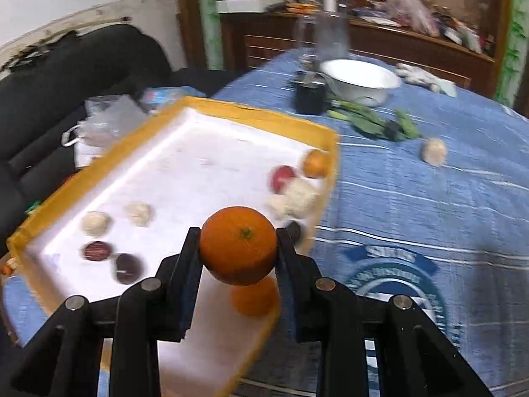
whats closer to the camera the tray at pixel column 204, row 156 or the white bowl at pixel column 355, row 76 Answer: tray
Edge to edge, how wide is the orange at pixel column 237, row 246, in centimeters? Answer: 3.1
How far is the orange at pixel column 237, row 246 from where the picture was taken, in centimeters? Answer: 9.7
